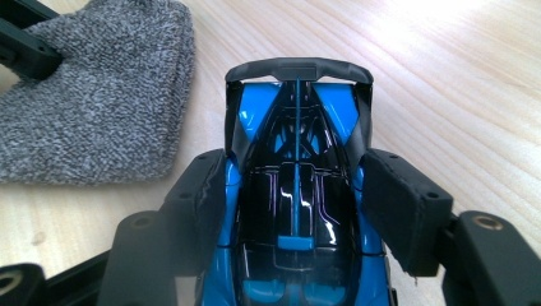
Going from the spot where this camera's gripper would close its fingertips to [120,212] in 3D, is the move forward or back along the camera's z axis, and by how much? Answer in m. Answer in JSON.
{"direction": "forward", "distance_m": 0.022}

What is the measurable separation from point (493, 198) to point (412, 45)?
11.0cm

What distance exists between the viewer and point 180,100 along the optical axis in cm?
15.2

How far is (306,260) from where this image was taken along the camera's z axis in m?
0.080

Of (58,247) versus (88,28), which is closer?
(58,247)

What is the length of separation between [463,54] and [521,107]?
0.157ft

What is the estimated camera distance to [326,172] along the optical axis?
91mm

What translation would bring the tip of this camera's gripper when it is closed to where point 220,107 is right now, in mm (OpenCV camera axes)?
(-39, -33, 54)

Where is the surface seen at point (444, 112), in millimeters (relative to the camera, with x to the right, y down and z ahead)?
(97, -22, 154)

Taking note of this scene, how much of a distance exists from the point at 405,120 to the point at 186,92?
124 mm

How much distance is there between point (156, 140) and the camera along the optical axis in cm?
13.1

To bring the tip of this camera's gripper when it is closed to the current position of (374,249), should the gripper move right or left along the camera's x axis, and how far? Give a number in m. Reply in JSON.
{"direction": "right", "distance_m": 0.022}

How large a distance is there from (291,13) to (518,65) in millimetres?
152

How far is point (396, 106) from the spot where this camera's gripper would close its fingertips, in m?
0.085

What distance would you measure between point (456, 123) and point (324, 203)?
11.0cm

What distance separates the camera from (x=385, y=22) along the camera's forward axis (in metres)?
0.199

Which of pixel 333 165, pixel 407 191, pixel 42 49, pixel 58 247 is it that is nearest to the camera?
pixel 407 191

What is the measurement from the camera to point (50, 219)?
135 mm

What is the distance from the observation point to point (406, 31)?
0.631 feet

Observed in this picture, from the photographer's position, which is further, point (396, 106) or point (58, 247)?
point (396, 106)

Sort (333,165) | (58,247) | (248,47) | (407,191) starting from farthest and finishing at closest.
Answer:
(248,47)
(58,247)
(333,165)
(407,191)

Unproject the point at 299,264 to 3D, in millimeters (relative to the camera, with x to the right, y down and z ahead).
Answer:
(8, 32, 80)

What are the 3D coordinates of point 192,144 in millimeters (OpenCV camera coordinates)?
(-43, -4, 153)

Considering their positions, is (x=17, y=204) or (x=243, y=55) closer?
(x=17, y=204)

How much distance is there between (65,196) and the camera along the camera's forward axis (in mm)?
141

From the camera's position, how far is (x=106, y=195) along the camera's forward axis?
0.140m

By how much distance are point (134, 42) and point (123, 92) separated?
0.107ft
